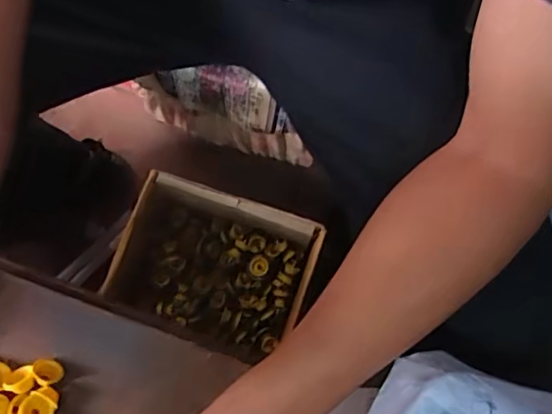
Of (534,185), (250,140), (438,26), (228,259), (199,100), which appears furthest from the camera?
(250,140)

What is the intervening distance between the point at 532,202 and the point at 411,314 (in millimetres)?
97

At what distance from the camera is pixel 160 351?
1.510 ft

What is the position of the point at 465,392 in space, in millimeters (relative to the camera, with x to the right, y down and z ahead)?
(111, 109, 325)

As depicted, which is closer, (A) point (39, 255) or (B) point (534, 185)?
(B) point (534, 185)

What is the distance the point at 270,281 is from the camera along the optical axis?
769 millimetres

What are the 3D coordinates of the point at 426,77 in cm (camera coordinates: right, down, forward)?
(11.4, -9.8, 41.9)

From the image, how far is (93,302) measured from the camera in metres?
0.474

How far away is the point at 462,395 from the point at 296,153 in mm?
545

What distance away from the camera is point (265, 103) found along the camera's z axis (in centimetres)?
64.9

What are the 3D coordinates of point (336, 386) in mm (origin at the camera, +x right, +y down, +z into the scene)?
(36, 107, 329)

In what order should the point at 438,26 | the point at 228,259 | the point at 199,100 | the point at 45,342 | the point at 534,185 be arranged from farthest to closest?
the point at 228,259 > the point at 199,100 > the point at 45,342 > the point at 438,26 > the point at 534,185

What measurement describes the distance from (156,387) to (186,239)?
351 mm

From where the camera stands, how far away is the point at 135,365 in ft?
1.499

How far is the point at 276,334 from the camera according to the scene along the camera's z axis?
0.763 metres

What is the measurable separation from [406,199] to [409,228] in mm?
26

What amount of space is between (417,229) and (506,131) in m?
0.076

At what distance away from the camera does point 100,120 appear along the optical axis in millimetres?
896

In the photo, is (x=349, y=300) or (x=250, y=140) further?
(x=250, y=140)

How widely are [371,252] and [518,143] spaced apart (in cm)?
10.7

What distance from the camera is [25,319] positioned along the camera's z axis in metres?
0.464

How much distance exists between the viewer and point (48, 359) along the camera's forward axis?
1.474 feet

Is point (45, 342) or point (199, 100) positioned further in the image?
point (199, 100)
